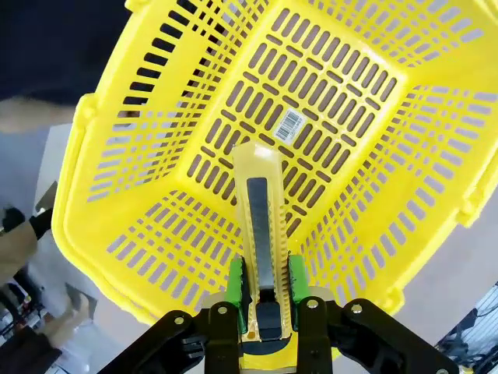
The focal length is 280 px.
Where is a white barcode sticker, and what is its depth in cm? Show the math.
Location: (291, 124)
Edge pixels: (281, 140), (298, 112)
Apparent size = √((298 − 281)² + (140 − 112)²) = 33 px
Actual size ≈ 3.8 cm
Depth = focal length × actual size ÷ apparent size = 280 × 3.8 ÷ 33 = 32.2 cm
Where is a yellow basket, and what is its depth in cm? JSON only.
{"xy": [387, 82], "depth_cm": 28.8}
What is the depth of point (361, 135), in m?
0.314
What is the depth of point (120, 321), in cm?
50.2
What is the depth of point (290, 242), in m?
0.362
